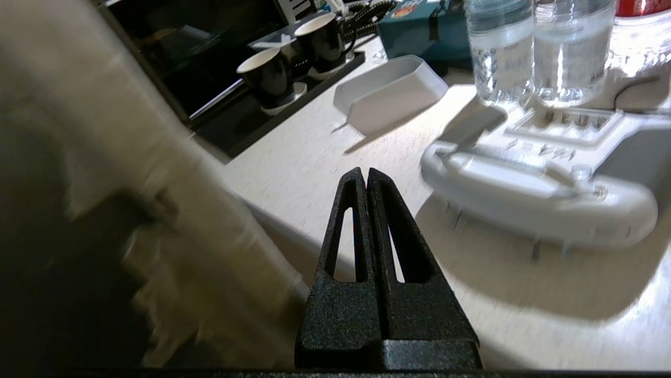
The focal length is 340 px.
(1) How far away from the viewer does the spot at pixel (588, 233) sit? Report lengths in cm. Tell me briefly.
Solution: Around 20.9 centimeters.
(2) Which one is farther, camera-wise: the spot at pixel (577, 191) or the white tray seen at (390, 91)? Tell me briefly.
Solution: The white tray seen at (390, 91) is further.
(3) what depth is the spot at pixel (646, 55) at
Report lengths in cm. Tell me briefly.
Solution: Approximately 34.1 centimeters.
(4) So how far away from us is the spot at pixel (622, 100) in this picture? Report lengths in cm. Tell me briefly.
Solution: Depth: 33.4 centimeters.
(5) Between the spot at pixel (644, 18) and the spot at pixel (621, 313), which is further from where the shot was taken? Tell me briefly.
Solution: Probably the spot at pixel (644, 18).
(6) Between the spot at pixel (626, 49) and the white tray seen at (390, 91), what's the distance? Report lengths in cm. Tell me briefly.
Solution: My estimate is 25.7 centimeters.
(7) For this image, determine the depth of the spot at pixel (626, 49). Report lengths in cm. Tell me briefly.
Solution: Approximately 34.3 centimeters.
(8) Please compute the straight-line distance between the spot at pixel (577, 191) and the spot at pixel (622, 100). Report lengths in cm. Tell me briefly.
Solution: Around 20.0 centimeters.
